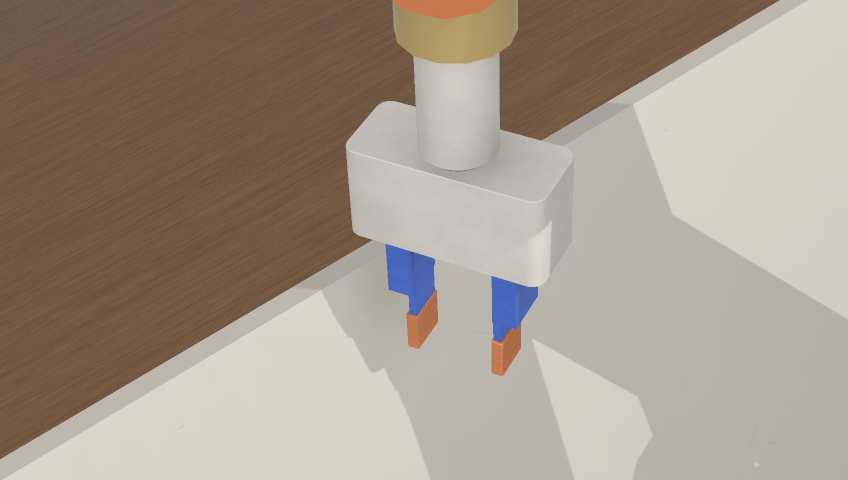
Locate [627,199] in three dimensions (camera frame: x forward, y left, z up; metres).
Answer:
(1.118, -0.133, 0.026)

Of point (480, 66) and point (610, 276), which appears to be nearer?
point (480, 66)

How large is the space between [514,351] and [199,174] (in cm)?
238.8

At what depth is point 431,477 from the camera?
1.074 m

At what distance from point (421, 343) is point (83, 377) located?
1.811 meters

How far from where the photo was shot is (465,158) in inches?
34.79

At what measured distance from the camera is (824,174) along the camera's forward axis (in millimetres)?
1230

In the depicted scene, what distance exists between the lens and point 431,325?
1.010m

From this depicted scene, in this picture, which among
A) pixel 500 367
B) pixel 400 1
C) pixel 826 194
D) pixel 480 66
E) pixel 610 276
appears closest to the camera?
pixel 400 1

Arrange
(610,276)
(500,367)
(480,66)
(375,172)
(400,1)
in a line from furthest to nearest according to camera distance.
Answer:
(610,276) → (500,367) → (375,172) → (480,66) → (400,1)

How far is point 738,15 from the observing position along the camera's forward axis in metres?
3.325

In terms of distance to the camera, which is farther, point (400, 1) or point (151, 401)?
point (151, 401)

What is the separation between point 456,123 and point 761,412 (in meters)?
0.483

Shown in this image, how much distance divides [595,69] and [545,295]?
7.290ft

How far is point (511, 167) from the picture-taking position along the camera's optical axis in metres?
0.894

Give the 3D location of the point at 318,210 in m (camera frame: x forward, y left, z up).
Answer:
(3.041, 0.187, 0.052)

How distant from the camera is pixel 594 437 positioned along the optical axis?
1153 mm

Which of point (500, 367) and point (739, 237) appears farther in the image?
point (739, 237)

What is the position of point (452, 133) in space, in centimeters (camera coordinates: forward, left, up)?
(87.3, -1.4, 5.4)

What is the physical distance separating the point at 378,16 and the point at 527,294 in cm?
294.6

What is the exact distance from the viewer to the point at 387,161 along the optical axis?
90.1cm

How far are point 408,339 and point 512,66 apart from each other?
2.431 metres

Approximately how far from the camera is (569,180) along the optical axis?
2.959ft
